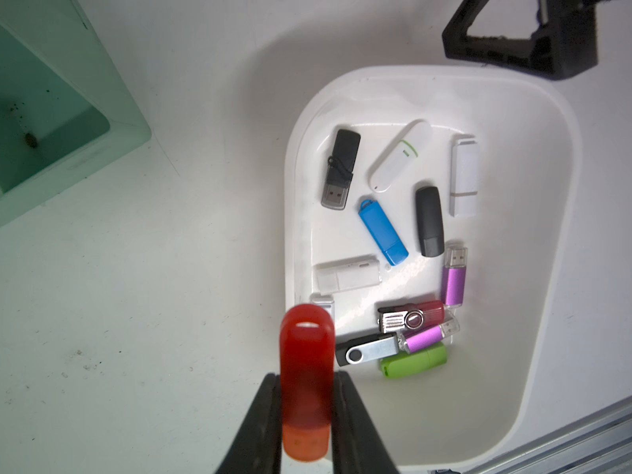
(1) In terms of depth, which comes first from the camera: point x=203, y=273 or point x=334, y=45?
A) point x=334, y=45
B) point x=203, y=273
Solution: A) point x=334, y=45
(2) In terms of depth, which comes first from the camera: point x=345, y=112 or point x=310, y=276?
A) point x=345, y=112
B) point x=310, y=276
Solution: A) point x=345, y=112
(3) In terms of depth, which comes first from the camera: point x=104, y=367 or point x=578, y=395?
A) point x=104, y=367
B) point x=578, y=395
Solution: A) point x=104, y=367
(4) What's the depth of point x=220, y=348 in this frame?
A) 0.469 meters
B) 0.237 meters
Solution: B) 0.237 meters
(5) distance point x=203, y=273 and point x=310, y=276
A) 0.089 meters
B) 0.048 meters
C) 0.026 meters
D) 0.014 meters
Solution: A) 0.089 meters
